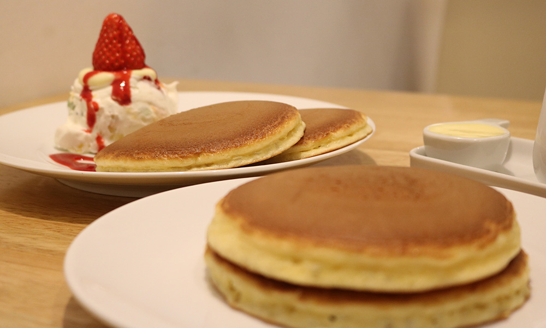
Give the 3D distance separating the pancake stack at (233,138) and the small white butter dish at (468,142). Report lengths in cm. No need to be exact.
14 cm
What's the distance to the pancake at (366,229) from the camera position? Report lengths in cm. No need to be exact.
29 cm
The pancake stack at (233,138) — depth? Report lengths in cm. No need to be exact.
41 cm
